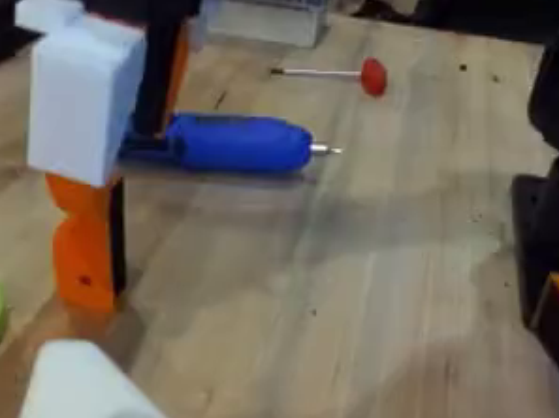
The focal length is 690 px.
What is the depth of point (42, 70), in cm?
25.9
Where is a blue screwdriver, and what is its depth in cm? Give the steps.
Location: (228, 144)
Edge pixels: (229, 170), (232, 115)
Size in pixels = sqrt((232 - 229)^2 + (170 - 115)^2) = 55 px
Real size: about 4.3 cm
Distance = focal length * real size / size in pixels = 690 * 4.3 / 55 = 53.9 cm
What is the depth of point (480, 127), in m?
0.67
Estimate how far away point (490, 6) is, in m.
1.58
